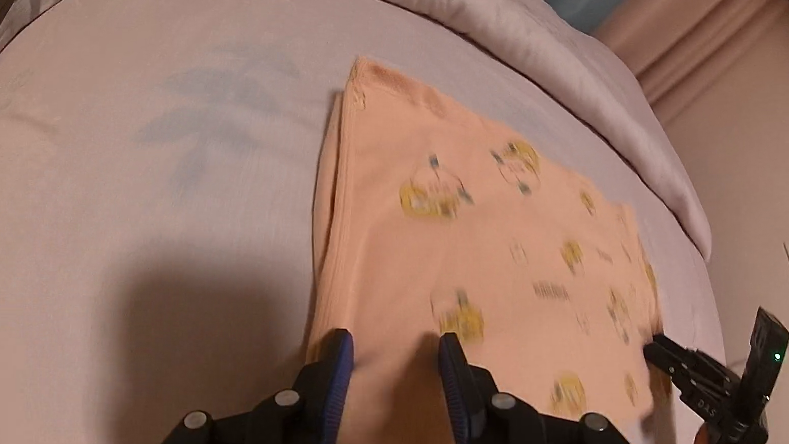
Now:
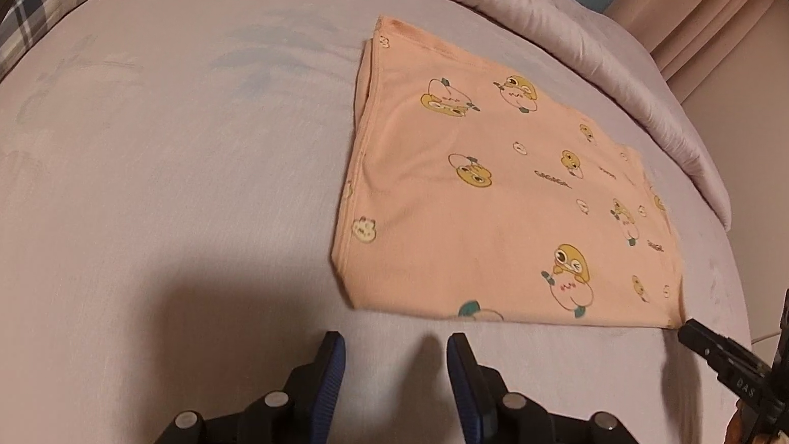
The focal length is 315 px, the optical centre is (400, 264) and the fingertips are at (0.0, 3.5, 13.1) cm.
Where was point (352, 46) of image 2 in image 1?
[316, 101]
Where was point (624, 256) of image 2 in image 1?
[619, 360]
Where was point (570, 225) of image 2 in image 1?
[569, 352]
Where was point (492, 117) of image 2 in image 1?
[487, 210]
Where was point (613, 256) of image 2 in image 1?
[608, 367]
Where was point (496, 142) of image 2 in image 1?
[491, 253]
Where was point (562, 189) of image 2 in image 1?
[561, 306]
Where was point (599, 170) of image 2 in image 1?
[598, 256]
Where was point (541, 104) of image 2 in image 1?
[543, 177]
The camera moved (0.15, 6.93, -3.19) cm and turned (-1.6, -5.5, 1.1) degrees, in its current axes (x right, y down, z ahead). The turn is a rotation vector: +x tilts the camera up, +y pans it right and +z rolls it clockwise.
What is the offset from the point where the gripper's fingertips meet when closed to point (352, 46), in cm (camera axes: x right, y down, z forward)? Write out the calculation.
Match in image 1: (316, 101)
Lens distortion: too large to triangulate
Estimated depth ≈ 20.2 cm
Right of the camera ≈ -3.8 cm
Down from the camera ≈ -17.1 cm
From the fingertips = (right, down, depth) − fingertips = (-3.8, -17.1, 20.2) − (0.0, 3.5, 13.1) = (-3.8, -20.6, 7.1) cm
Between the fingers? no
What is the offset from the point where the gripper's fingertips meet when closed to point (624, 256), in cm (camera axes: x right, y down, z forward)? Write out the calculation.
Match in image 1: (619, 360)
Lens distortion: too large to triangulate
Estimated depth ≈ 20.1 cm
Right of the camera ≈ 17.6 cm
Down from the camera ≈ -0.6 cm
From the fingertips = (right, down, depth) − fingertips = (17.6, -0.6, 20.1) − (0.0, 3.5, 13.1) = (17.6, -4.1, 7.0) cm
Between the fingers? no
